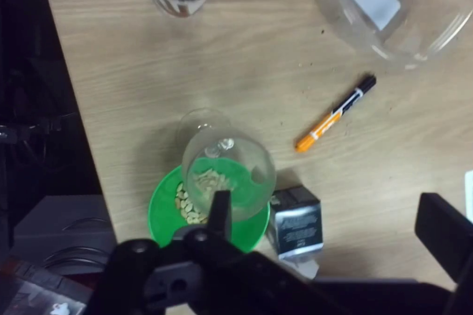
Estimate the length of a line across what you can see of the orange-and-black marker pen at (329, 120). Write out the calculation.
Actual span ~ 16.2 cm
Edge pixels: (297, 152), (374, 76)
Apparent span = sqrt((374 - 297)**2 + (152 - 76)**2) = 108 px
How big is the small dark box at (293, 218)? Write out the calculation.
Actual span ~ 9.9 cm
Edge pixels: (291, 188), (296, 255)
Apparent span = sqrt((296 - 291)**2 + (255 - 188)**2) = 67 px
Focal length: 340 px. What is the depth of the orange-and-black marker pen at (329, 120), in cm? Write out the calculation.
Depth = focal length * actual span / apparent span = 340 * 16.2 / 108 = 51.0 cm
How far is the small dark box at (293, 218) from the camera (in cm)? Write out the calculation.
Depth = focal length * actual span / apparent span = 340 * 9.9 / 67 = 50.2 cm
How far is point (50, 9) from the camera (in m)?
0.436
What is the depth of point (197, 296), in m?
0.116
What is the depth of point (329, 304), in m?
0.075
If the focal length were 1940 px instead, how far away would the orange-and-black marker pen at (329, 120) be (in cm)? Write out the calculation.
Depth = focal length * actual span / apparent span = 1940 * 16.2 / 108 = 291.0 cm
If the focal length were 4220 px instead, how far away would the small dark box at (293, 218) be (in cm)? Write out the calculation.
Depth = focal length * actual span / apparent span = 4220 * 9.9 / 67 = 623.6 cm
